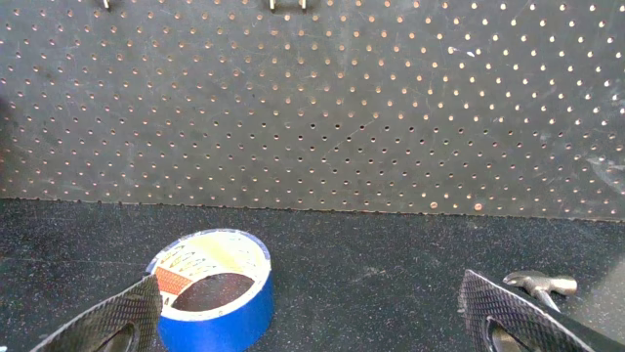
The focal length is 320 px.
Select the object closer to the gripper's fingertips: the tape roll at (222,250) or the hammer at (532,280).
The tape roll.
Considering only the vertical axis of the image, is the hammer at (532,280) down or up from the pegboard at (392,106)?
Down.
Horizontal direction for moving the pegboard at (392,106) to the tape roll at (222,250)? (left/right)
Left.
